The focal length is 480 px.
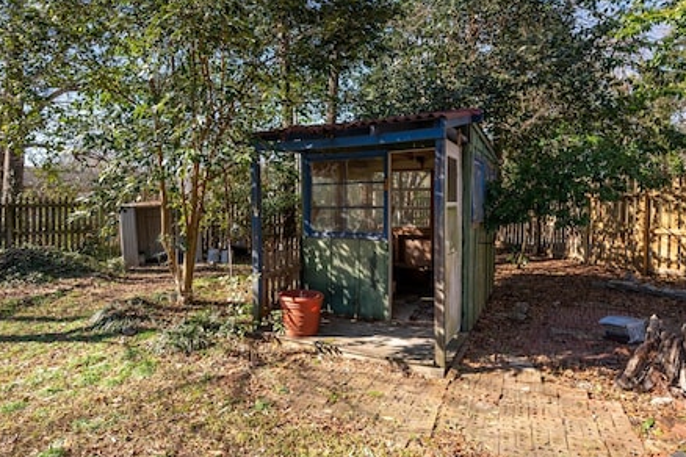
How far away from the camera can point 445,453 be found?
10.2 feet

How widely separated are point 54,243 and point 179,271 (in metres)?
6.00

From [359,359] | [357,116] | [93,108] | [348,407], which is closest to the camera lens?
[348,407]

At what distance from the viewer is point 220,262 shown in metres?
10.8

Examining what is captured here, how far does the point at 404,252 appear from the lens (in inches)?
297

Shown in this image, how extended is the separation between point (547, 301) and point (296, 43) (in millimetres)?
5366

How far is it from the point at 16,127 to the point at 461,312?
18.5 feet

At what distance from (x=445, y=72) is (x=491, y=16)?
1464 millimetres

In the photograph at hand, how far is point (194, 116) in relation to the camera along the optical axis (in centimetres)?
500

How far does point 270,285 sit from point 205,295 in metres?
2.28

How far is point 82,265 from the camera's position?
392 inches

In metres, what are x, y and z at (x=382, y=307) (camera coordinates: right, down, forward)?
(0.49, 0.95, 5.72)

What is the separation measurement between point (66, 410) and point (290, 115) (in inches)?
184

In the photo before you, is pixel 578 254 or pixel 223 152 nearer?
pixel 223 152

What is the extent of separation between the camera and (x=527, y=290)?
8.22 meters

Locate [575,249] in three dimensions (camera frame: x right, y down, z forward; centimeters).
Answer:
(554, 51, 1104)

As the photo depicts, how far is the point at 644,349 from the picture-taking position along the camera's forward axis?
4.21 meters

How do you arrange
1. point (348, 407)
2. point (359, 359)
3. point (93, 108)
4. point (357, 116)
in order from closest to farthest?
point (348, 407) → point (359, 359) → point (93, 108) → point (357, 116)

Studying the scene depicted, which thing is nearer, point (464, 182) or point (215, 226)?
point (464, 182)

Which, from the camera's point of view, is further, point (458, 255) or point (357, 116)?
point (357, 116)

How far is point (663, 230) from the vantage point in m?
8.39

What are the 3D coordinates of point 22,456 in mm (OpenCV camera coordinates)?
(-2057, 1473, 3257)

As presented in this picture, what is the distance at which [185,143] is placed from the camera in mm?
5130
